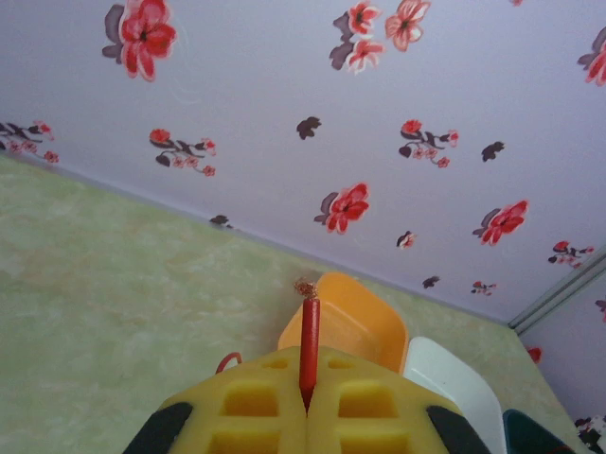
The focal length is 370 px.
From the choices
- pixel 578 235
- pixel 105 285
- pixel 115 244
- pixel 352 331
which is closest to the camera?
pixel 105 285

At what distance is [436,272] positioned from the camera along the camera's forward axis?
2.695 ft

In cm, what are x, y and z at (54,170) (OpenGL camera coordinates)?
(-39.3, 8.9, -58.3)

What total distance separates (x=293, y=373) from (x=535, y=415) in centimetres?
81.7

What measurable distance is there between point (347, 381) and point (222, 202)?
24.27 inches

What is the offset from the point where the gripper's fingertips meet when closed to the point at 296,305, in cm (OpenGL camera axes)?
(-1.1, -9.8, -50.5)

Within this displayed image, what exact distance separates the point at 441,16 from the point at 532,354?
0.81 m

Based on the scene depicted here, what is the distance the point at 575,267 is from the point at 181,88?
3.009 ft

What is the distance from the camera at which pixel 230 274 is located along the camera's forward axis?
57.9 cm

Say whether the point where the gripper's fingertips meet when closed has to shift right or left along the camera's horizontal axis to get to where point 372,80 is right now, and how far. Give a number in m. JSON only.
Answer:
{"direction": "right", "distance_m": 0.105}

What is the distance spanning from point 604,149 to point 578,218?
15.4cm

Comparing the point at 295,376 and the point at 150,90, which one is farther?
the point at 150,90

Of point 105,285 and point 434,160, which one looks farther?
point 434,160

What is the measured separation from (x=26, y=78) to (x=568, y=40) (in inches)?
31.25

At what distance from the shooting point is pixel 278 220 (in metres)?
0.70

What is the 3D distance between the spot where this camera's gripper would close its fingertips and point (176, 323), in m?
0.42

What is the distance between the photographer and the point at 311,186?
66.4 centimetres

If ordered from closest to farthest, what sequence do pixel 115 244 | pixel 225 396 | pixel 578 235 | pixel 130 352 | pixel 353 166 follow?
1. pixel 225 396
2. pixel 130 352
3. pixel 115 244
4. pixel 353 166
5. pixel 578 235

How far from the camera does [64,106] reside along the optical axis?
0.54 metres

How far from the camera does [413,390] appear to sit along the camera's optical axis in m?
0.07

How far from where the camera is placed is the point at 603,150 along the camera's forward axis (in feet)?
2.22

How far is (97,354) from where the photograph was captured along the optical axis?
1.289 ft

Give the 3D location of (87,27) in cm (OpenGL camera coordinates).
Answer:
(-28.5, 26.3, -48.8)

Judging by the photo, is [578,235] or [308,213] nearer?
[308,213]

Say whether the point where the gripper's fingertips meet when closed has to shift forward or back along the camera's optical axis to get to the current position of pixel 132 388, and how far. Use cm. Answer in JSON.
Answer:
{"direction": "forward", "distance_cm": 28.9}

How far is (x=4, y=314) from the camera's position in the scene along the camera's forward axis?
377 mm

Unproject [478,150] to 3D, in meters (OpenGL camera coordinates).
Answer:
(0.310, 0.134, -0.654)
